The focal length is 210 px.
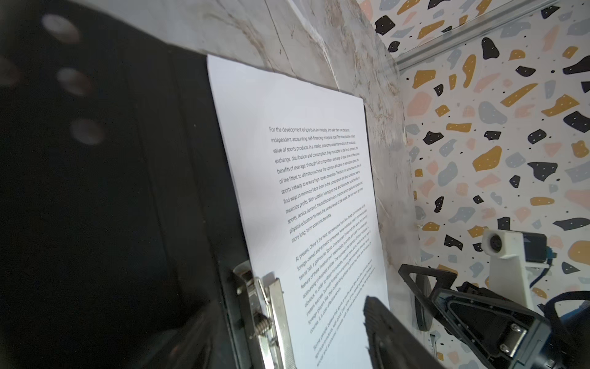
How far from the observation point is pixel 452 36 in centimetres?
48.2

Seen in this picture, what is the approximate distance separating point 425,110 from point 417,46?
0.148 meters

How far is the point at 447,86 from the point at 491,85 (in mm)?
82

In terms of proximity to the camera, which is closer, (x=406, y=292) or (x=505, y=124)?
(x=406, y=292)

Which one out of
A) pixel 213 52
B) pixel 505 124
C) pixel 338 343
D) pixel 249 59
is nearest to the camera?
pixel 213 52

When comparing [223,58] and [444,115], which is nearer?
[223,58]

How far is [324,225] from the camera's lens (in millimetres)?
180

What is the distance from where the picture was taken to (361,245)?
0.241 meters

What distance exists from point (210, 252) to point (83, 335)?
0.151ft

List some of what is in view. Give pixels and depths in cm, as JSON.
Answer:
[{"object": "clip", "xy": [268, 313], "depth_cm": 12.2}, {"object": "text sheet", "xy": [303, 191], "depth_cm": 16.0}]

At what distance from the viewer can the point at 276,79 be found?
0.485ft

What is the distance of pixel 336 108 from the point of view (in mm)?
221

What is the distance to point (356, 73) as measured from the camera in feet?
0.931

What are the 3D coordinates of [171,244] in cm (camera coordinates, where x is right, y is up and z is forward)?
(-5.0, -1.9, 8.6)

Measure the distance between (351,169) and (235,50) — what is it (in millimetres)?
163

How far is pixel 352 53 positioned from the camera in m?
0.277

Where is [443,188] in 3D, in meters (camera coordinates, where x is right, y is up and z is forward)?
(0.410, 0.014, 0.551)

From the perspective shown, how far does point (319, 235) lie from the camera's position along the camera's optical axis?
0.174 m
